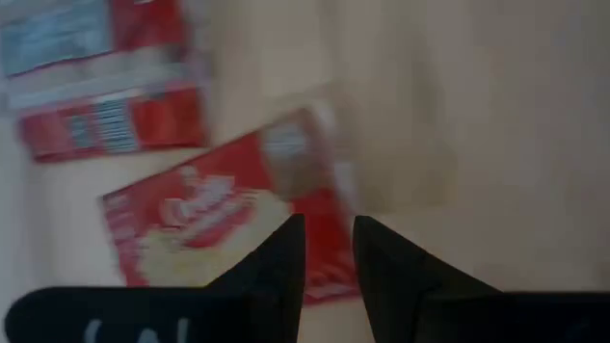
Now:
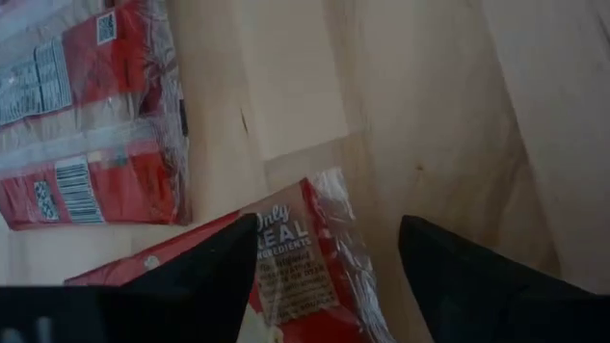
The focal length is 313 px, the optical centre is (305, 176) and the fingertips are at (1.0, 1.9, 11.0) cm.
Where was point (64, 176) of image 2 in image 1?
[100, 110]
